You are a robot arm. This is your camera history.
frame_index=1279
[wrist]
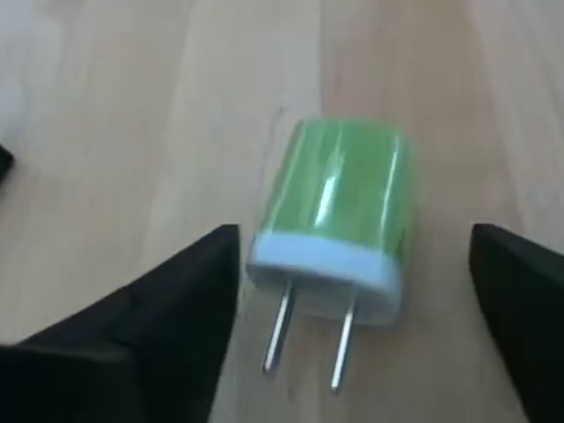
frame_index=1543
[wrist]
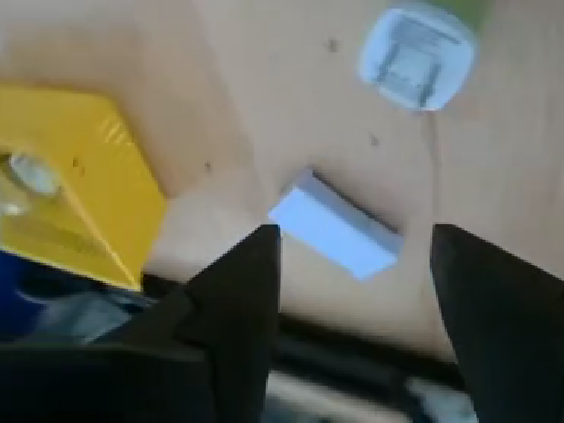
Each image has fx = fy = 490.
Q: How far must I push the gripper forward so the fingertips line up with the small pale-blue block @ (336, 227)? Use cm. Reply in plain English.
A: It's 13.2 cm.
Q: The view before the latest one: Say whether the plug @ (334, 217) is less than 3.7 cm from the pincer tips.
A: Yes.
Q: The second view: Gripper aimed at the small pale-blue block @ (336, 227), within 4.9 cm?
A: No.
